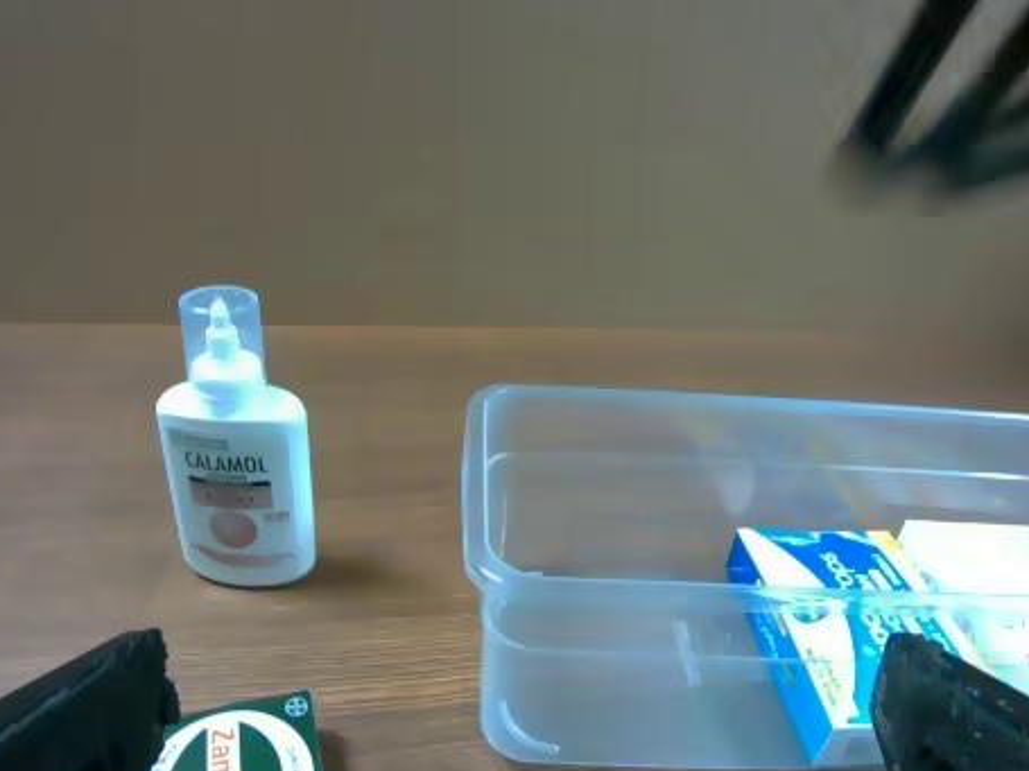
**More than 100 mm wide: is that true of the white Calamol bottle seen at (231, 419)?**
no

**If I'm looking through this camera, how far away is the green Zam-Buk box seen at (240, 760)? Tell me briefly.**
Close to 237 mm.

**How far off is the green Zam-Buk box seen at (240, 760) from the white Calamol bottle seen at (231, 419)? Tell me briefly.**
Close to 127 mm.

